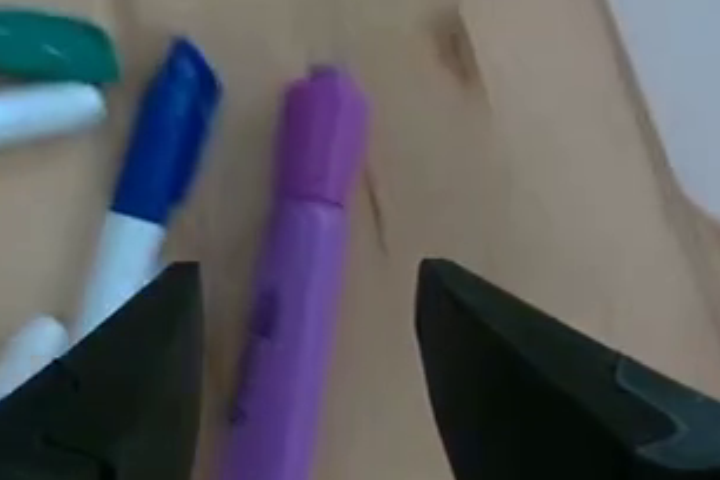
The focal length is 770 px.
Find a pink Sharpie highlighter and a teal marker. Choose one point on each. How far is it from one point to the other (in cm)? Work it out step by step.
Pink Sharpie highlighter: pixel (321, 132), depth ≈ 15.5 cm
Teal marker: pixel (17, 43), depth ≈ 15.7 cm
Offset in the image plane ≈ 6.5 cm
Depth offset = 15.7 - 15.5 = 0.2 cm
Total distance = sqrt(offset in the image plane^2 + depth offset^2) = sqrt(6.5^2 + 0.2^2) = 6.5 cm
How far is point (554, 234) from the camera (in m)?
0.166
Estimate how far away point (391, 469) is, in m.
0.156
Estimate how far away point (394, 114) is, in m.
0.169
